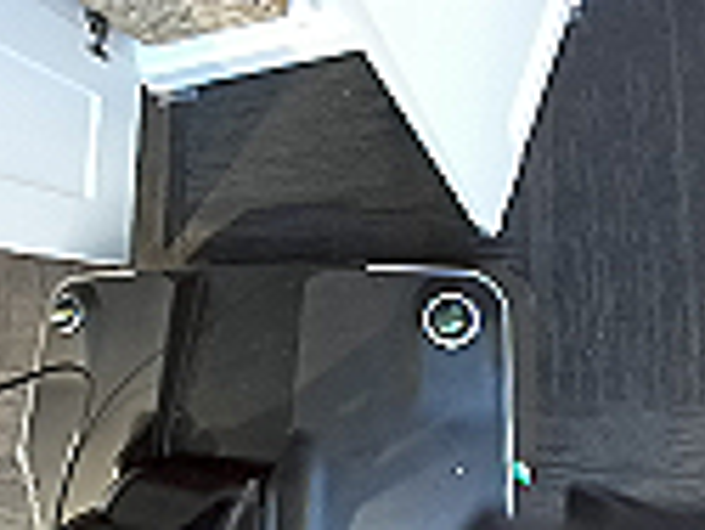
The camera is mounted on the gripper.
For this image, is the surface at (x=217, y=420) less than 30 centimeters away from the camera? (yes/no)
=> No
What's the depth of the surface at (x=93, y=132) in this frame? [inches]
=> 34 inches
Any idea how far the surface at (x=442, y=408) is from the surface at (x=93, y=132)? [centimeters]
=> 76 centimeters
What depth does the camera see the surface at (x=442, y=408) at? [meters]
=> 0.50 meters
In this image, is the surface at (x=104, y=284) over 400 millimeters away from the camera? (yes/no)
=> Yes
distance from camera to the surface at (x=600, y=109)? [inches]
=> 29 inches
